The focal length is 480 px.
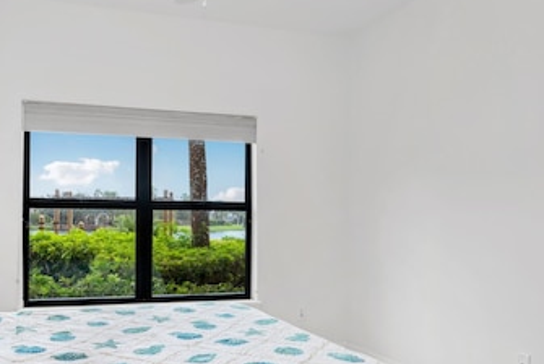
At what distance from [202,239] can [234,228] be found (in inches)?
10.9

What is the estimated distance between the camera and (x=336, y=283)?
3978mm

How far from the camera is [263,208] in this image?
3.74 meters

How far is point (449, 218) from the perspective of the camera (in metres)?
3.23

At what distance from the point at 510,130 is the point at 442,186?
53 cm

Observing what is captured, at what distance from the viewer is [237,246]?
3.80m

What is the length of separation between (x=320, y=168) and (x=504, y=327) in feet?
5.58

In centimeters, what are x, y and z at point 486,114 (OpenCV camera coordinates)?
(117, -36, 304)

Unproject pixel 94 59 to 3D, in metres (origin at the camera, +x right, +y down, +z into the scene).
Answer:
(-1.23, -0.85, 3.24)

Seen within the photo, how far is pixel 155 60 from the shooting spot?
344 cm

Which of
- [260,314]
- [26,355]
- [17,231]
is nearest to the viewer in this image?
[26,355]

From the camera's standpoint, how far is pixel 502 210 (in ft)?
9.56

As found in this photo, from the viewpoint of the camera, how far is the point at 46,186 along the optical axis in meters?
3.19

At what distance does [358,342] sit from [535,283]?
1532 millimetres

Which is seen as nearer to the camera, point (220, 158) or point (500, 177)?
point (500, 177)

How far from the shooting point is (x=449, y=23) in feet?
10.9

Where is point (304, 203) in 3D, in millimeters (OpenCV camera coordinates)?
(225, 184, 3904)

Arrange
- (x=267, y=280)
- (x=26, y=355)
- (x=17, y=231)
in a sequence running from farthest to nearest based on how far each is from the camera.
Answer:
(x=267, y=280) > (x=17, y=231) > (x=26, y=355)

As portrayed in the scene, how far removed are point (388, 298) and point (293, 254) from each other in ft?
2.45

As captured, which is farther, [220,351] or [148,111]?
[148,111]

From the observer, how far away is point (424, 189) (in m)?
3.42

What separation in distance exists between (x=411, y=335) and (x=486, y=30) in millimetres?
1940

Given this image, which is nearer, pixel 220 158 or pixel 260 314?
pixel 260 314
